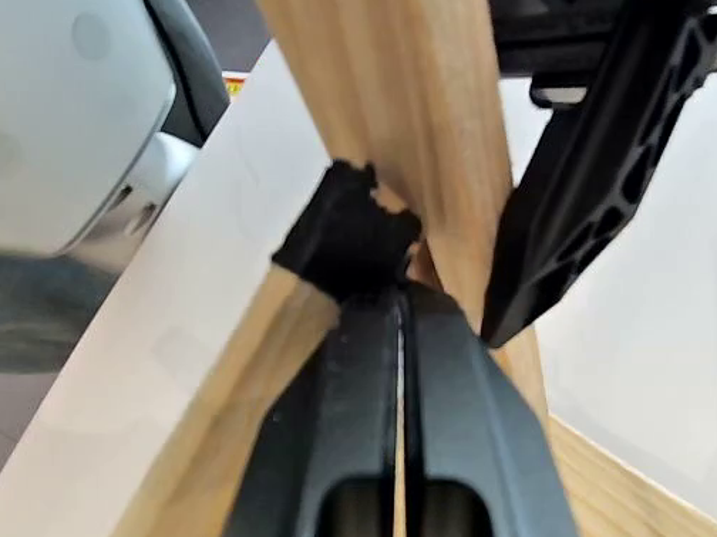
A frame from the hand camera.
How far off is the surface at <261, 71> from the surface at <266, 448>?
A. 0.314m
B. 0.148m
A
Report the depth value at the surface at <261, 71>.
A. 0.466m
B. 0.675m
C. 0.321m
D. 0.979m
C
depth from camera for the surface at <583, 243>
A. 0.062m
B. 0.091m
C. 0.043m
B
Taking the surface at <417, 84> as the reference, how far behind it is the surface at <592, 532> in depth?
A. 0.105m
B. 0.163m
A
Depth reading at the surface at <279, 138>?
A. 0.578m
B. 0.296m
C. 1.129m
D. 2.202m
B
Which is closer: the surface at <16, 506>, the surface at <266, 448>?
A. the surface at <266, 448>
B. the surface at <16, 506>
A
